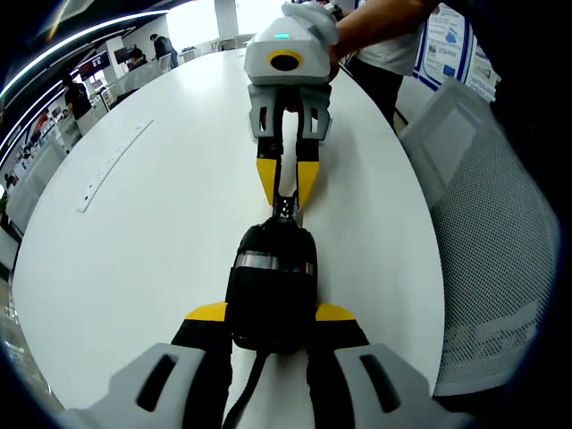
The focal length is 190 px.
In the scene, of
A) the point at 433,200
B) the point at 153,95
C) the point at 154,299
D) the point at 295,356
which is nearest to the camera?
the point at 295,356

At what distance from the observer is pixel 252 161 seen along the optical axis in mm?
253

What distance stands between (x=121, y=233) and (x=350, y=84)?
699 mm

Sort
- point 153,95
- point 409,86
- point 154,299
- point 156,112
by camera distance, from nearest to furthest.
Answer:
1. point 154,299
2. point 156,112
3. point 153,95
4. point 409,86

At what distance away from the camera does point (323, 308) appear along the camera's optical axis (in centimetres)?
9.6

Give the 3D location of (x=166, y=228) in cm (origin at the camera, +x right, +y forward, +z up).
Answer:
(-13.5, 19.8, -1.4)

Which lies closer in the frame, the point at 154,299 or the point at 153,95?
the point at 154,299

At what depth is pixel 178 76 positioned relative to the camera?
680 mm

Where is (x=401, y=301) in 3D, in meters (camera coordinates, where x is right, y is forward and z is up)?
(0.125, 0.148, -0.087)

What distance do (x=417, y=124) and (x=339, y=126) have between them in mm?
169

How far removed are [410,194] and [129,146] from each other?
0.563m

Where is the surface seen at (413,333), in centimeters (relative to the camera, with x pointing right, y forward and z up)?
(13.7, 12.8, -12.0)

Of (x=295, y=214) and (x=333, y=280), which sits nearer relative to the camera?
(x=333, y=280)

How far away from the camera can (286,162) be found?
25.0 centimetres

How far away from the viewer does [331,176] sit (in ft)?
0.775

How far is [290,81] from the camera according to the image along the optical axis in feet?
0.497

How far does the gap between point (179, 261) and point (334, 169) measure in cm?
22.3

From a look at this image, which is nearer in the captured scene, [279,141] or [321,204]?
[279,141]

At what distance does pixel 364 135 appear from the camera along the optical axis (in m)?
0.294

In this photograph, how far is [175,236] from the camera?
0.192 m

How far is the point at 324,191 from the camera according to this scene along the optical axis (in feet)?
0.728

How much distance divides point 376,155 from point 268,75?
0.211 m

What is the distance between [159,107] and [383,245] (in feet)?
2.143
